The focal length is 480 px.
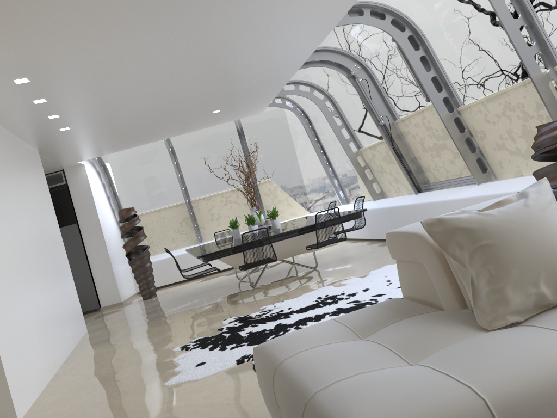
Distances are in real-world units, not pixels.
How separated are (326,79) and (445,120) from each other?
2995mm

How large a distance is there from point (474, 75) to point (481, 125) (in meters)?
0.63

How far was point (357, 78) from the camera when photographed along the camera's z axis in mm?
7368

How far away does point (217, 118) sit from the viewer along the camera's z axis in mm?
8681

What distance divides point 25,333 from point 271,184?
6.84 m

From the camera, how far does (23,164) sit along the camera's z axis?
20.7ft

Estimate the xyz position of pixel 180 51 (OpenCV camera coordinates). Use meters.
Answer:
(-0.99, -1.60, 4.91)

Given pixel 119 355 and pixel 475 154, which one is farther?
pixel 475 154

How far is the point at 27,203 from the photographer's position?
19.6ft

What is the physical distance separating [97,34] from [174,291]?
20.8 feet

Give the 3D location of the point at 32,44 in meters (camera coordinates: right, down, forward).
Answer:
(-1.98, -1.32, 3.88)

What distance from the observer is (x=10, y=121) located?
5.66 metres

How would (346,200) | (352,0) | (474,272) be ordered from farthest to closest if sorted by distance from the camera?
(346,200)
(352,0)
(474,272)

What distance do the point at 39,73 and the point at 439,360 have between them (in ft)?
14.2

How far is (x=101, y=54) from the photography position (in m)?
4.44

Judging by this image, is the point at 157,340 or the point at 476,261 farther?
the point at 157,340

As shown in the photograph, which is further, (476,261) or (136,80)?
(136,80)

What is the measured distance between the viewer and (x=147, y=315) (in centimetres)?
749

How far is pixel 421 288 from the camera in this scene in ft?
8.37

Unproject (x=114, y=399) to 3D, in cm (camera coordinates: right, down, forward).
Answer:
(-129, 150, 381)

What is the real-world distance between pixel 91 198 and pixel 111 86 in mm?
4721

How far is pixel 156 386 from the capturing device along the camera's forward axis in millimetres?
3841

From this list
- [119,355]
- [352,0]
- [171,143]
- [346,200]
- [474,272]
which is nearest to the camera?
[474,272]
